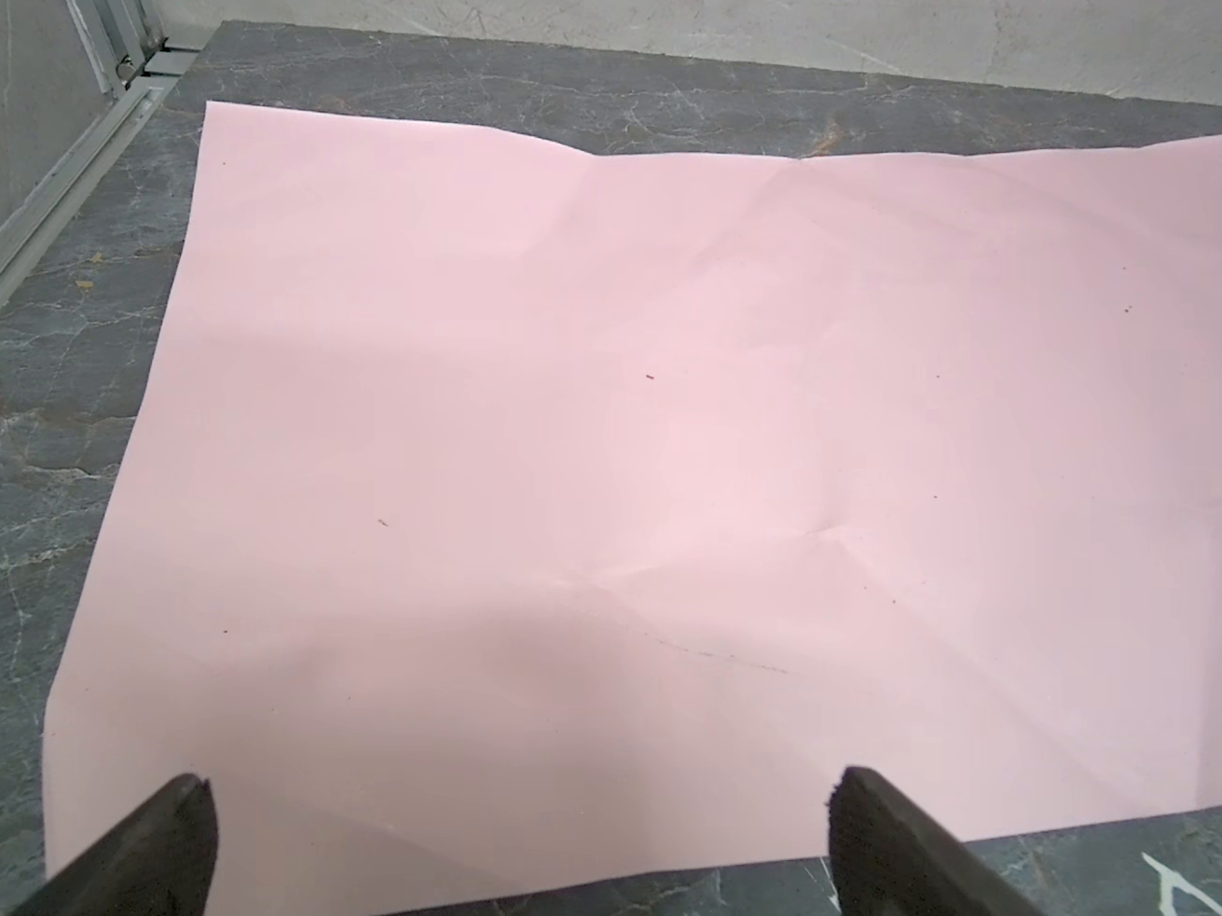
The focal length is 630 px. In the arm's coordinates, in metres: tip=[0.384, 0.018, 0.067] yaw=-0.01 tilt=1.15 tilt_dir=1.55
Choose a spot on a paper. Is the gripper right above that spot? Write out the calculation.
Paper: pixel (645, 488)
Where the gripper would land: (511, 879)
Gap right in the image: about 0.041 m
Gap up in the image: about 0.095 m
Image right, in the arm's axes = (cos(yaw), sin(yaw)) = (cos(-0.01), sin(-0.01)) = (1.000, -0.010)
Image up, in the arm's axes = (-sin(yaw), cos(yaw)) = (0.010, 1.000)
Move = gap right * image right + gap up * image up = 0.041 * (1.000, -0.010) + 0.095 * (0.010, 1.000) = (0.042, 0.095) m
Target = tip + move = (0.384, 0.018) + (0.042, 0.095) = (0.426, 0.113) m
Distance to move = sqrt(0.042^2 + 0.095^2) = 0.104 m
Lined up (within 0.02 m)? 0.104 >= 0.02, so no
